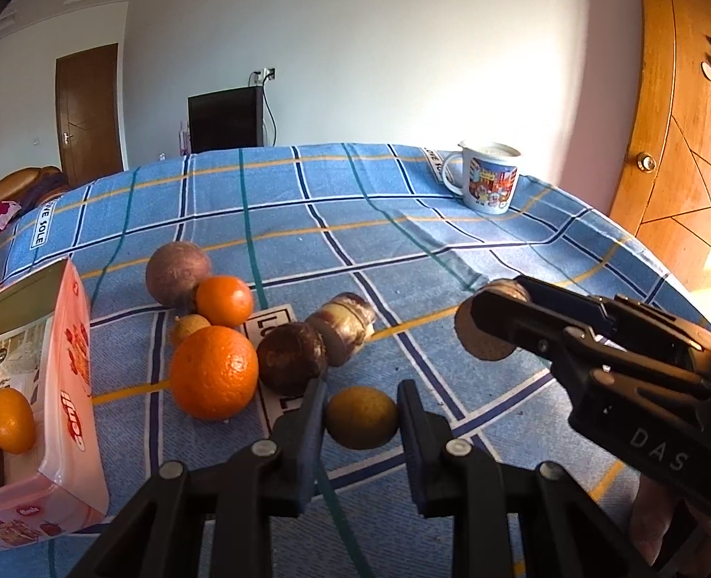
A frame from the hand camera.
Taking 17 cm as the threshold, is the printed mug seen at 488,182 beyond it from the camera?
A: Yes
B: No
A

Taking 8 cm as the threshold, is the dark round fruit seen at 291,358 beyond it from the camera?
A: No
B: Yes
B

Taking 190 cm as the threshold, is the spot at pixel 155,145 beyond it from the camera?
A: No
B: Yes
B

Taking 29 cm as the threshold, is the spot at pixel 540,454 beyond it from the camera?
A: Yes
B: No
B

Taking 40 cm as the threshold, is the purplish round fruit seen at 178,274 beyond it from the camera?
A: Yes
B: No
B

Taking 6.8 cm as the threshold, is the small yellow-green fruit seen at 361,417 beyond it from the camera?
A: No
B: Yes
B

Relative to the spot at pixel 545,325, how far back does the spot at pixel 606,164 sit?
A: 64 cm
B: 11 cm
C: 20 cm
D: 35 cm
A

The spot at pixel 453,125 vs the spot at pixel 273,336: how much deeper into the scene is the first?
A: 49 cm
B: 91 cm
B

